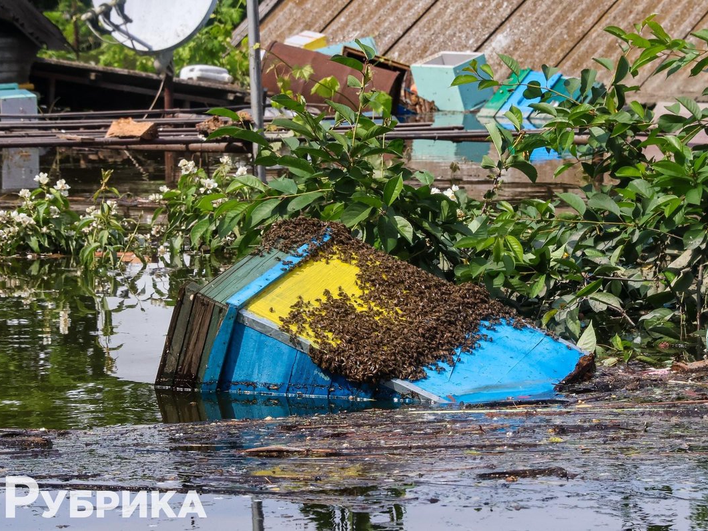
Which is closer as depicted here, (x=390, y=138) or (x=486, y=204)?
(x=486, y=204)

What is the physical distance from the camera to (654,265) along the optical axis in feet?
39.4

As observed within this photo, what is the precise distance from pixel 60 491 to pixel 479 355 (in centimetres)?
319

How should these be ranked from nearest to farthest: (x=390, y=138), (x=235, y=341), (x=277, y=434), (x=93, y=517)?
(x=93, y=517)
(x=277, y=434)
(x=235, y=341)
(x=390, y=138)

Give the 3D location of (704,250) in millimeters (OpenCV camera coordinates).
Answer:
(1898, -81, 11421)

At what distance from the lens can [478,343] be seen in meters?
9.91

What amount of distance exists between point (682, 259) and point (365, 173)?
70.6 inches

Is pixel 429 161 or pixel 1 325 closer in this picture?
pixel 1 325

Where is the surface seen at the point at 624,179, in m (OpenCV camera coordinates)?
(1.87, -0.59, 14.62)

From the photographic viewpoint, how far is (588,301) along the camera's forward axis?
11.4 metres

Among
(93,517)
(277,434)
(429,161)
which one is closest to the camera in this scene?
(93,517)

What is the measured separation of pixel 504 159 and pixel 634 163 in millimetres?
883

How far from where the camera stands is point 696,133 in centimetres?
1136

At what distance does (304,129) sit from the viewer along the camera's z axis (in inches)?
442

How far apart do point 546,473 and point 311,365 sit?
8.99 ft

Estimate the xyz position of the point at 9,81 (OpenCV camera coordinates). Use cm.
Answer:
(-665, -356, 4067)

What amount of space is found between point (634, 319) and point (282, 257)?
2821 mm

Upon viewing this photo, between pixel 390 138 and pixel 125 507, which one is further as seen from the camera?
pixel 390 138

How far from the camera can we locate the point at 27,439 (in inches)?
315

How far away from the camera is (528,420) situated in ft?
27.4

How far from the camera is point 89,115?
27522mm

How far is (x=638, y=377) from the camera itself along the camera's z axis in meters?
9.82

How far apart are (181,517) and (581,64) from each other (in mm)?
40686
